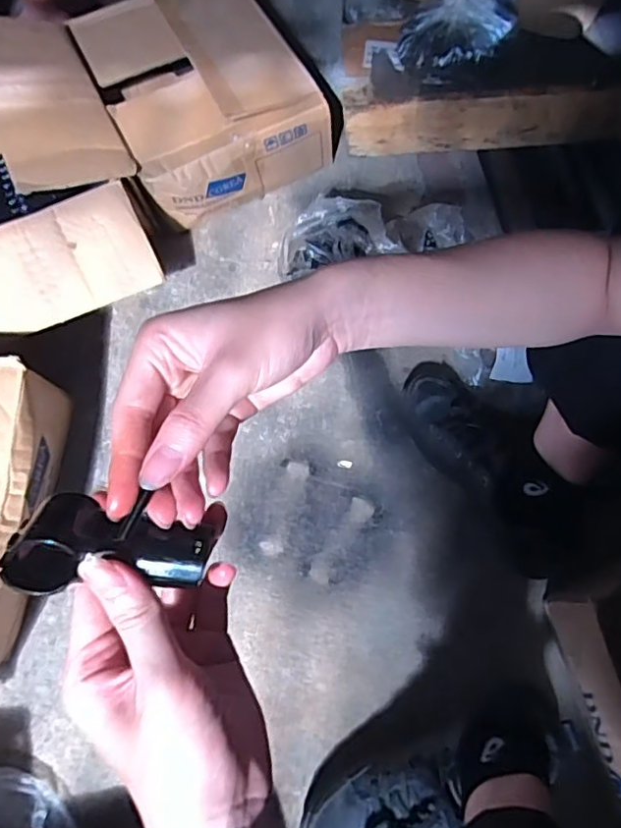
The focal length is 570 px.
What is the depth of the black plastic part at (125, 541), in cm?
25.8
